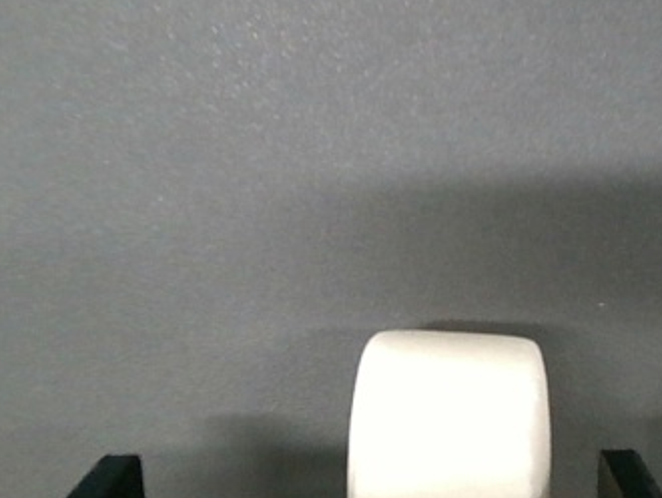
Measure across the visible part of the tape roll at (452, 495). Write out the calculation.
Real span: about 3.6 cm
Endpoints: (348, 495), (548, 495)
Span in the image = 548 - 348 = 200 px
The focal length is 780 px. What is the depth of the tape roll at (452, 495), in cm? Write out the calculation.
Distance from the camera = focal length * real span / span in the image = 780 * 3.6 / 200 = 14.0 cm
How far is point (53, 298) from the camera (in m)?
0.177
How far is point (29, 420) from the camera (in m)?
0.181
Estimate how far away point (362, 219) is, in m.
0.169
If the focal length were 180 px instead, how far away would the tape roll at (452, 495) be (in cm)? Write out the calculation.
Distance from the camera = focal length * real span / span in the image = 180 * 3.6 / 200 = 3.2 cm
